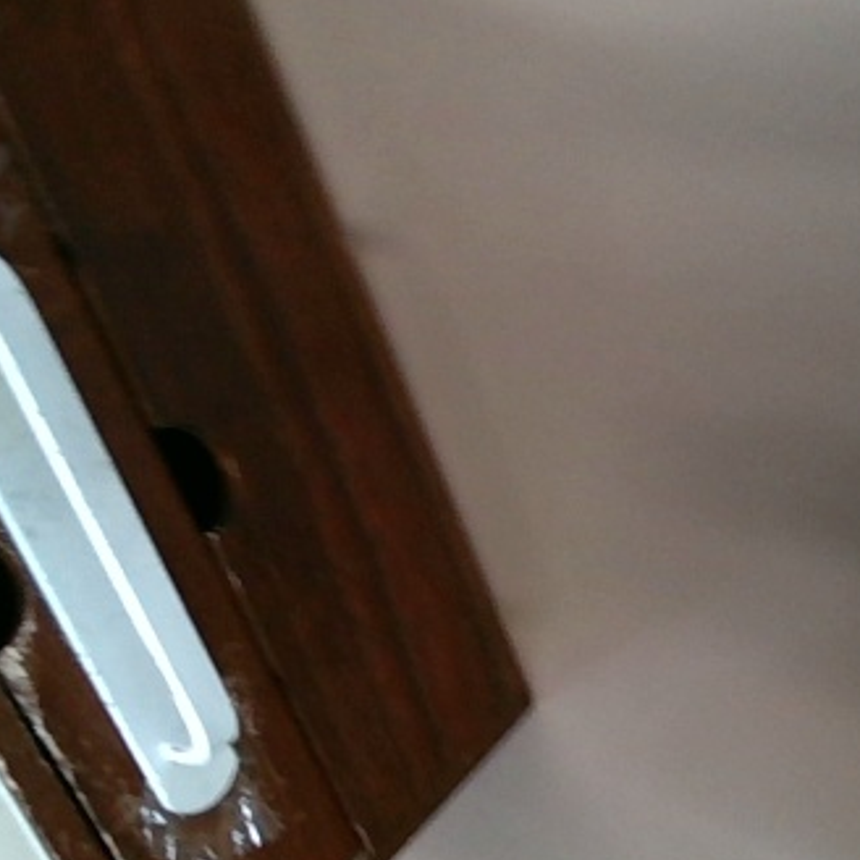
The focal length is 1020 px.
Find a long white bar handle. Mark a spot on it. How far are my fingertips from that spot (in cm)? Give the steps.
Where the fingertips would meet: at (412, 859), depth ≈ 16.3 cm
Long white bar handle: at (35, 494), depth ≈ 29.9 cm
Ahead = object depth − fingertip depth = 29.9 − 16.3 = 13.6 cm
Right of the fingertips ≈ -12.1 cm
Down from the fingertips ≈ -6.4 cm
Total distance = √(ahead² + right² + down²) = √(13.6² + (-12.1)² + (-6.4)²) = 19.3 cm
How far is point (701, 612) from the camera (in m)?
0.407
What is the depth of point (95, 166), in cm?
32.9
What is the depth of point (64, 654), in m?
0.317
